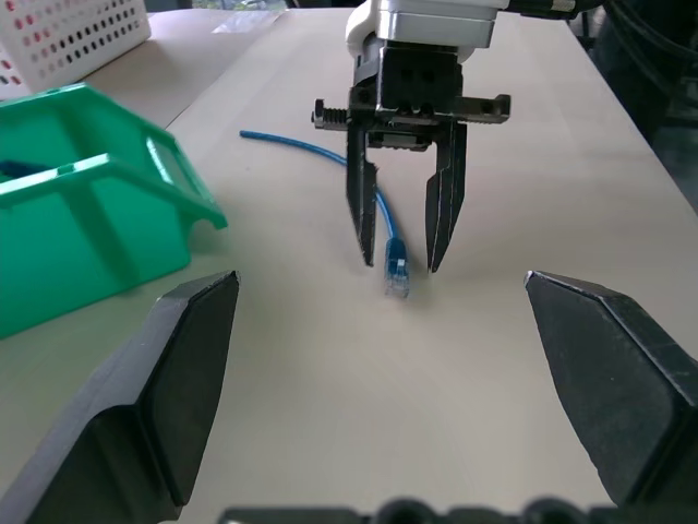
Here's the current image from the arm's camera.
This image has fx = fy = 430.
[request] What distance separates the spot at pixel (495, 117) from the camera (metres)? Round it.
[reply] 0.20
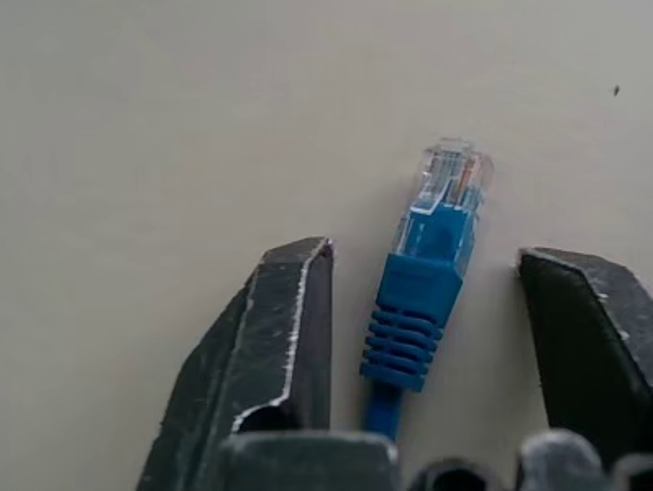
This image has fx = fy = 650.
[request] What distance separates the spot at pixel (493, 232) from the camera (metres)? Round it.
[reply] 0.11
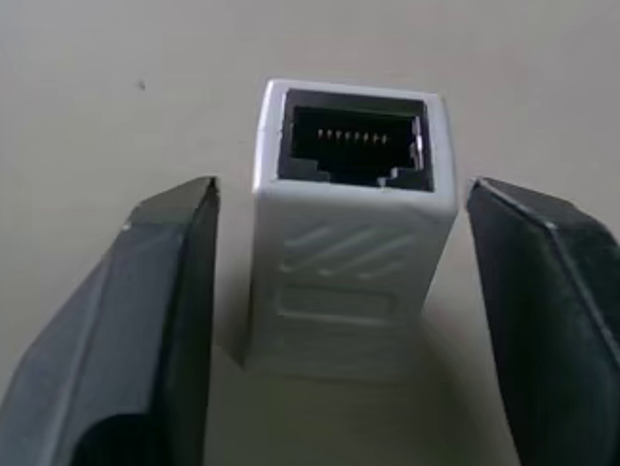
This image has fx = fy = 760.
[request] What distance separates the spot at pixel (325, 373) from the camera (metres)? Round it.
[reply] 0.10
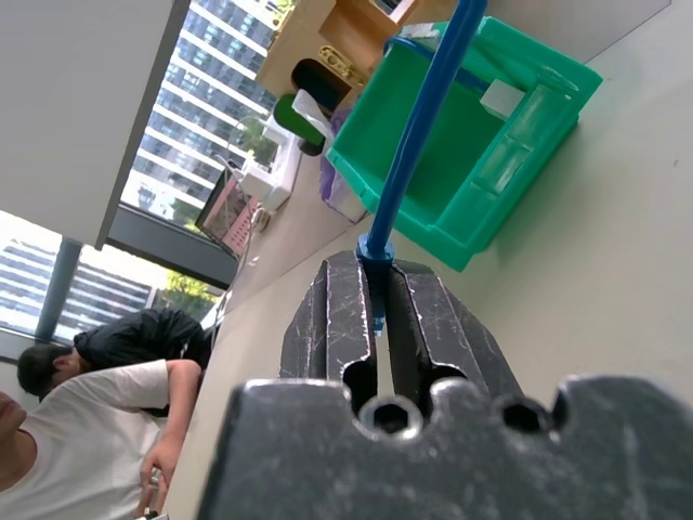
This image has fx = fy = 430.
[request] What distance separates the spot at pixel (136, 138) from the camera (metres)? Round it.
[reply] 0.87
